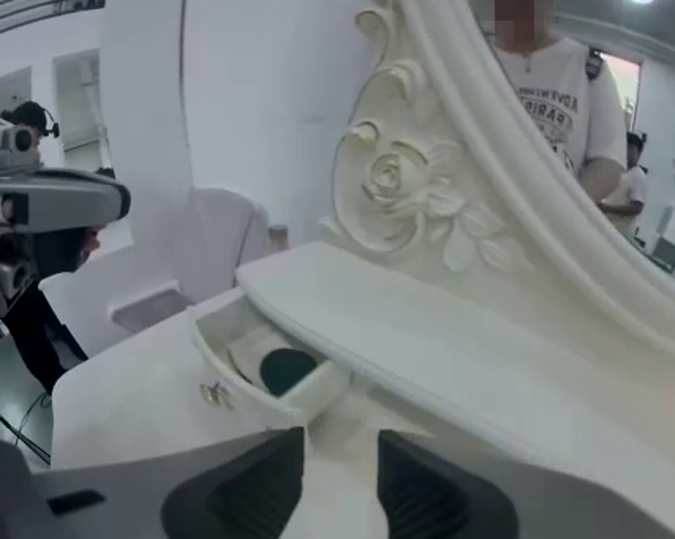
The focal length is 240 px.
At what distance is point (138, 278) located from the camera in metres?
0.705

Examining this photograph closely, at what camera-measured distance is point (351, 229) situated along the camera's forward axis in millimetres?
281

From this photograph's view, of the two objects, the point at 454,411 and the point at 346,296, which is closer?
the point at 454,411

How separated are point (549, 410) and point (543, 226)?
128 mm

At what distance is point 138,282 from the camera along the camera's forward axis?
27.85 inches

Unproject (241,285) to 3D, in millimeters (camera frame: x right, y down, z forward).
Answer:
(-103, 15, 245)

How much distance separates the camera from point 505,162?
0.487ft

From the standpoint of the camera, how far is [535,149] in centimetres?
13.1

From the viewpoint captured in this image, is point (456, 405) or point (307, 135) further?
point (307, 135)

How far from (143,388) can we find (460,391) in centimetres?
32.0

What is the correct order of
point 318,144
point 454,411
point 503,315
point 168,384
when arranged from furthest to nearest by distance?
1. point 318,144
2. point 168,384
3. point 503,315
4. point 454,411

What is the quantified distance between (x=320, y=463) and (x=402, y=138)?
0.294m

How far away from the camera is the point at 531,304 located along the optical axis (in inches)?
6.60

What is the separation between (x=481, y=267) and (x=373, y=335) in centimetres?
11.7

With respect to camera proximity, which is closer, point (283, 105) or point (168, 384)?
point (168, 384)

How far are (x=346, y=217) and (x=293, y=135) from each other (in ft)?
0.644

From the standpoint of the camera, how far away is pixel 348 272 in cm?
25.9

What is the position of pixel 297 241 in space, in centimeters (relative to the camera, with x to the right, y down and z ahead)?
(-7.1, -5.2, 43.3)

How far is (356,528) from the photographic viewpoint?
0.109 m

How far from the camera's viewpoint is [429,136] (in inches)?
7.50

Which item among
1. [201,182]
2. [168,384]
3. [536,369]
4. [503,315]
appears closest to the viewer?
[536,369]

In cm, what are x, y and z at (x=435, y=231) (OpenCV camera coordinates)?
(9.1, -3.7, 21.5)

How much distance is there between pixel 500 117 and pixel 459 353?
0.568 feet
